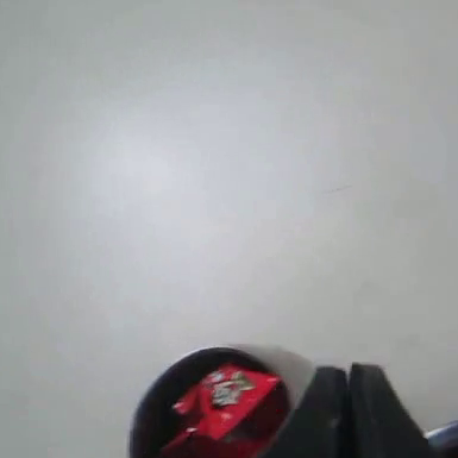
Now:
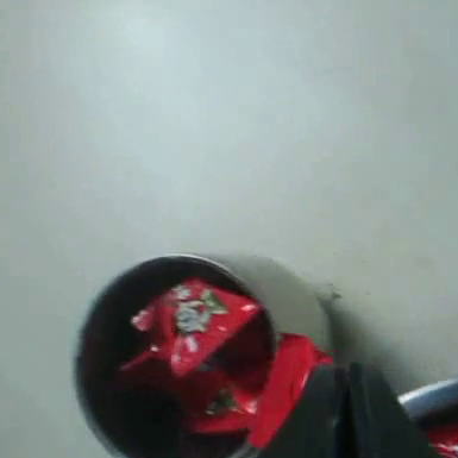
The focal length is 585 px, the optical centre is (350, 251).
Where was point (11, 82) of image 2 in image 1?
[53, 224]
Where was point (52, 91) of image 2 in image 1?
[89, 228]
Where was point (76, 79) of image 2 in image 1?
[108, 217]
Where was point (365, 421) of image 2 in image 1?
on the gripper
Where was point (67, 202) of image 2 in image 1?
[104, 318]
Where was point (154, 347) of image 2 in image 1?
[194, 424]
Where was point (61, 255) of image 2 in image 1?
[100, 363]
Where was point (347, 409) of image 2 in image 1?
on the gripper
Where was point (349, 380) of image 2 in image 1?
on the gripper
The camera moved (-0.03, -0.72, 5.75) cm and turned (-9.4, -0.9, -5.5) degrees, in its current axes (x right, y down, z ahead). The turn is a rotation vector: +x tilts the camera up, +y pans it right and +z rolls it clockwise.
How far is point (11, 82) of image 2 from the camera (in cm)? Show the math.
In image 1: (53, 224)
Lens distortion: small
With the camera's turn undone = (53, 224) rotated by (9.4, 0.9, 5.5) degrees = (66, 98)
Disparity in x = 66 − 11 = 55 px
Pixels from centre = 66 − 350 = -284 px
Depth = (focal length × move right − pixels from centre × move ahead) ÷ disparity = (585 × (-0.03) − (-284) × 5.75) ÷ 55 = (-17.55 − (-1633)) ÷ 55 = 1615.45 ÷ 55 = 29.4 cm
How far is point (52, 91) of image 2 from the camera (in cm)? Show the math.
In image 1: (89, 228)
Lens distortion: small
With the camera's turn undone = (89, 228) rotated by (9.4, 0.9, 5.5) degrees = (102, 106)
Disparity in x = 102 − 52 = 50 px
Pixels from centre = 102 − 350 = -248 px
Depth = (focal length × move right − pixels from centre × move ahead) ÷ disparity = (585 × (-0.03) − (-248) × 5.75) ÷ 50 = (-17.55 − (-1426)) ÷ 50 = 1408.45 ÷ 50 = 28.2 cm
